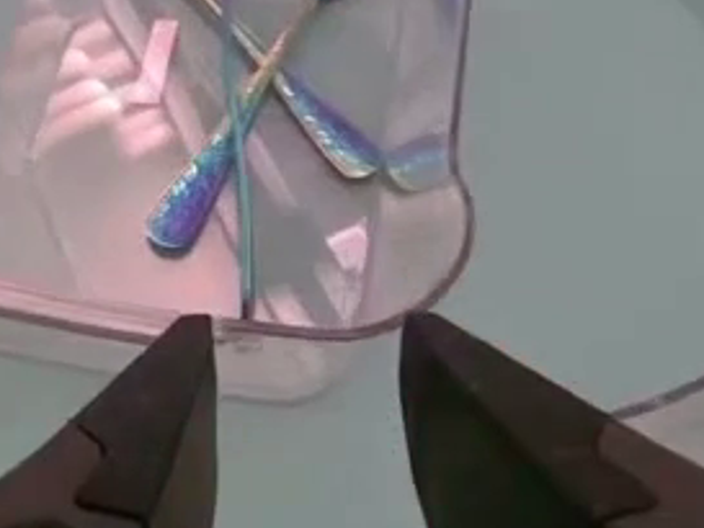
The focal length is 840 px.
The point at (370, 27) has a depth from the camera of 326 millimetres.
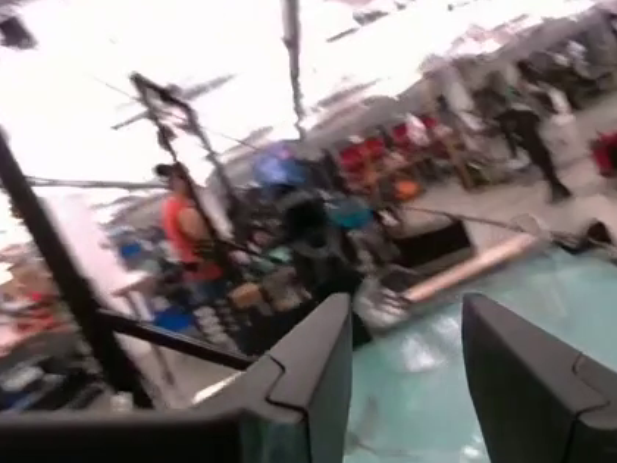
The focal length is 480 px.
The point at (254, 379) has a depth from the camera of 67 millimetres.
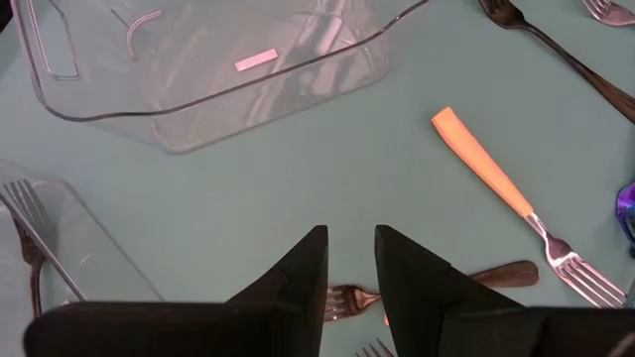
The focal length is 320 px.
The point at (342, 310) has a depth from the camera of 249 millimetres.
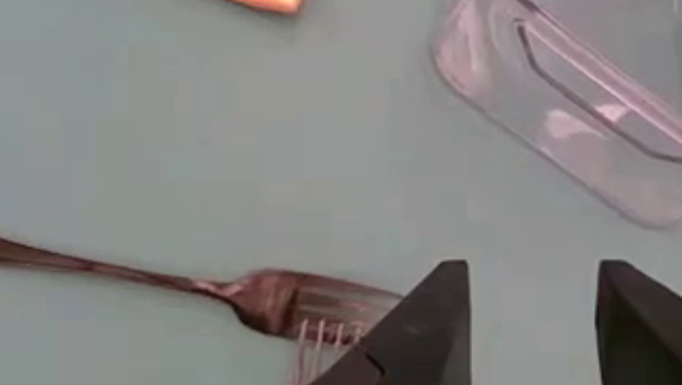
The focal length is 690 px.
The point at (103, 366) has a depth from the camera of 271 millimetres.
